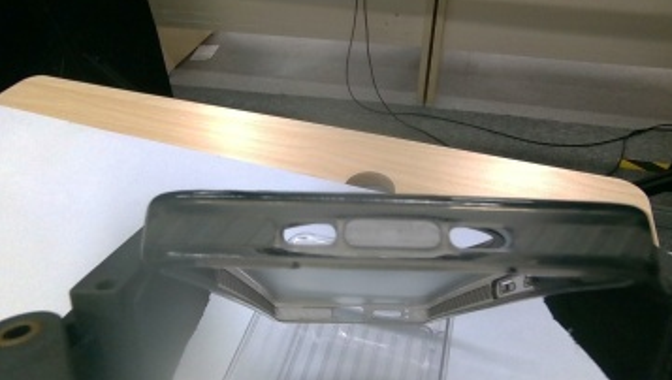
In this image, the surface at (228, 63) is behind the surface at (72, 202) by roughly 1.60 meters.
The surface at (450, 44) sits 1.38 meters from the camera.
The picture puts the surface at (580, 168) at a depth of 1.39 meters.
